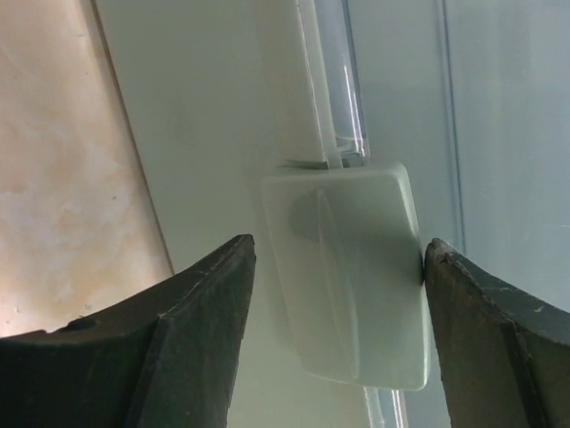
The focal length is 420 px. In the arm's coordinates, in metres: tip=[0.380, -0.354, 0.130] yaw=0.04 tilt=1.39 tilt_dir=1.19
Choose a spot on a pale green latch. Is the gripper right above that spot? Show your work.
Pale green latch: at (345, 272)
Going straight down, the gripper lands at: (336, 248)
Error right in the picture ≈ 0.009 m
Error up in the picture ≈ -0.008 m
Picture right, in the arm's axes = (cos(yaw), sin(yaw)) = (cos(0.04), sin(0.04)) = (0.999, 0.040)
Picture up, in the arm's axes = (-sin(yaw), cos(yaw)) = (-0.040, 0.999)
Move = error right × picture right + error up × picture up = 0.009 × (0.999, 0.040) + (-0.008) × (-0.040, 0.999) = (0.009, -0.008) m
Goal = tip + move = (0.380, -0.354) + (0.009, -0.008) = (0.389, -0.362) m
Distance to move = √(0.009² + (-0.008)²) = 0.012 m
Lined up (within 0.02 m)? 0.012 < 0.02, so yes
